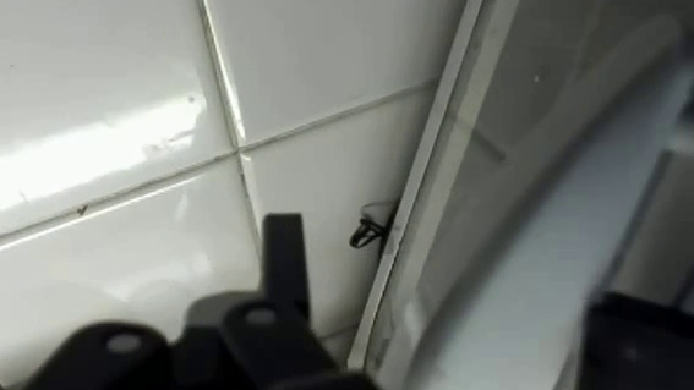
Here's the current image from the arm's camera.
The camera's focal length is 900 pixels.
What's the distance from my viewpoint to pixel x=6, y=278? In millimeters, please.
Approx. 311 millimeters.
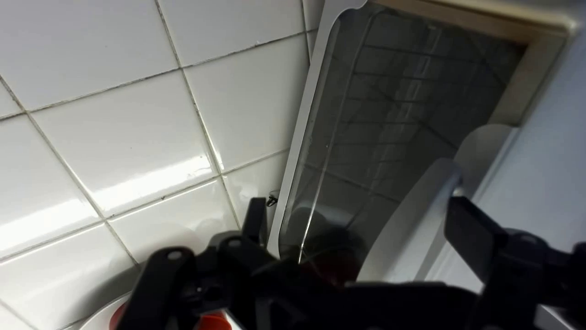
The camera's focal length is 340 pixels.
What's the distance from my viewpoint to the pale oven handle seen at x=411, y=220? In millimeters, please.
Approx. 163 millimeters.
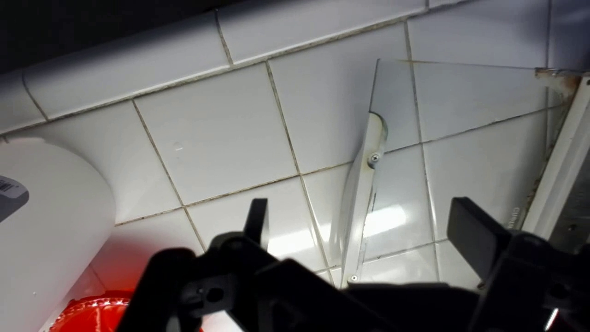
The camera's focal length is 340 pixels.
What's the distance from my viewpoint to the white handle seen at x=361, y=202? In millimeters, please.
Approx. 310 millimeters.
